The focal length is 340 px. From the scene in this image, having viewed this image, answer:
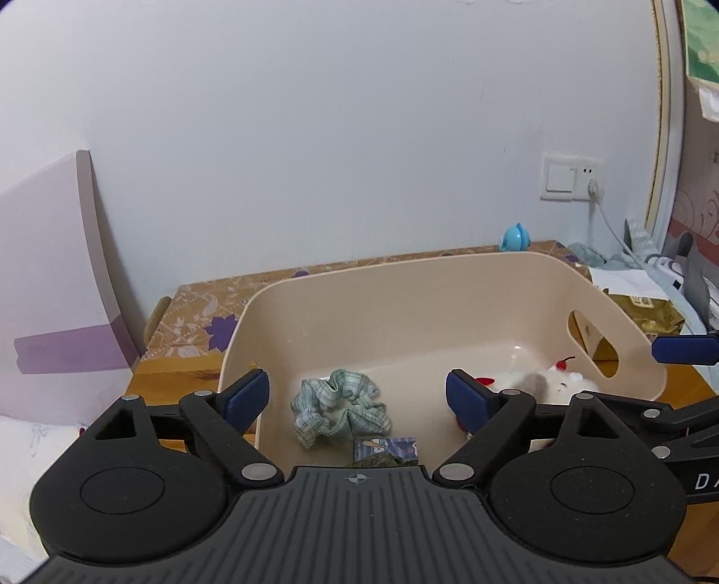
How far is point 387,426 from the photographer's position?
0.272 m

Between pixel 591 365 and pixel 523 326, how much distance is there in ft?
0.331

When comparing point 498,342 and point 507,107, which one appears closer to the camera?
point 498,342

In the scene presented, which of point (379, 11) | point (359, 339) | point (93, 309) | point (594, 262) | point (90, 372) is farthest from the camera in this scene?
point (594, 262)

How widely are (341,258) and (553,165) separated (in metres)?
0.438

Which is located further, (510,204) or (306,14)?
(510,204)

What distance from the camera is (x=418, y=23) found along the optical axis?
37.5cm

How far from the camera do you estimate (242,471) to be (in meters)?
0.060

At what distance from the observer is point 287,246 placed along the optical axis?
544 millimetres

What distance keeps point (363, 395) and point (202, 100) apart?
45.8cm

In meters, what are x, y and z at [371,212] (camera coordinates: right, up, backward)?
(0.022, 0.133, -0.533)

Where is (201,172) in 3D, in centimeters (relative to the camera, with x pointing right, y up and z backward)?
(-24.5, 19.0, -45.7)

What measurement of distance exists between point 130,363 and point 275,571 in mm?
615

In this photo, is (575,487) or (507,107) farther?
(507,107)

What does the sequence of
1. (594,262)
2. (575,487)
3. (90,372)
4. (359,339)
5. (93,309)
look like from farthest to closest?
(594,262)
(90,372)
(93,309)
(359,339)
(575,487)

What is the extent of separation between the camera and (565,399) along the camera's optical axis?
8.38 inches

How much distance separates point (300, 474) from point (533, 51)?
64.8 cm

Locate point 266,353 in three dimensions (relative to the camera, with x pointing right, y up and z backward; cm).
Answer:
(-8.0, -5.1, -28.2)

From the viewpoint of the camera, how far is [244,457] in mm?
66

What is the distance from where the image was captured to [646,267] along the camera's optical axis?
1.409ft

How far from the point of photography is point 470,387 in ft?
0.389

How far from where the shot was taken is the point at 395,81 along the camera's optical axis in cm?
42.5

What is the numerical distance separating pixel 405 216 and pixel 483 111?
22.6 cm
